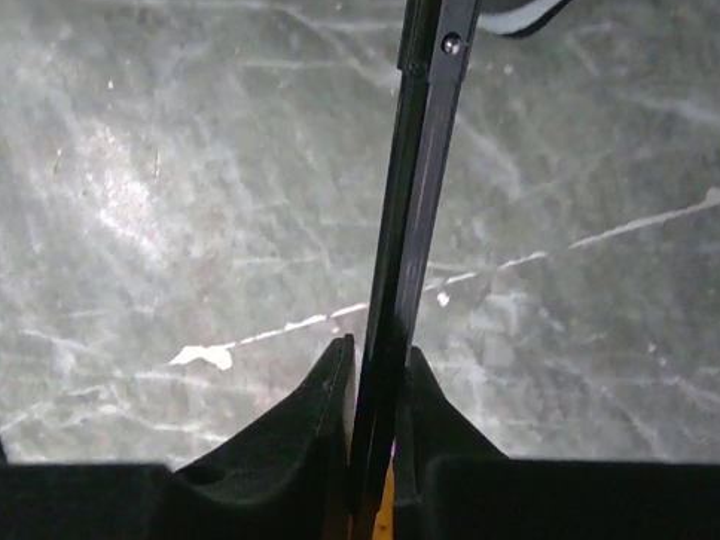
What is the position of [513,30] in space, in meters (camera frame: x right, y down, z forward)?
(0.071, -0.110, 0.292)

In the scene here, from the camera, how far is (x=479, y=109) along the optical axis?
0.344m

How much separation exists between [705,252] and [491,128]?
139 millimetres

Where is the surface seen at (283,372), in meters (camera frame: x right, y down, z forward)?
(-0.042, 0.057, 0.359)

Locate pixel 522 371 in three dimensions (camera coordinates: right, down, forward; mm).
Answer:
(92, 57, 357)

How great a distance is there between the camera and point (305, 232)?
352mm

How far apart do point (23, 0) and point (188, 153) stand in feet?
0.373

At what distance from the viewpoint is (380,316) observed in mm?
117

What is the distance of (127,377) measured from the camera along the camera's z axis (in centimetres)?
36.0

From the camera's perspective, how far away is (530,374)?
0.357 m

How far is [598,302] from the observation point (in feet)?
1.156

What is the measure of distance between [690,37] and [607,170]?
8.4 centimetres

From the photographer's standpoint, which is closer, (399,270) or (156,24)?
(399,270)

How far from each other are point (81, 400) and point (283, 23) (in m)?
0.231

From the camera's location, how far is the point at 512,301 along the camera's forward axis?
1.159ft

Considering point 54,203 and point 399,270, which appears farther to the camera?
point 54,203

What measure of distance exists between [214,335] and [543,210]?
192 mm

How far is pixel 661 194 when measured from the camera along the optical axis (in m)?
0.347

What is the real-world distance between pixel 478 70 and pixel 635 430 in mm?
221

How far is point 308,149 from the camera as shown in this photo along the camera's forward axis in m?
0.348

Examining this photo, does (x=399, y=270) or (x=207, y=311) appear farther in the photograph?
(x=207, y=311)
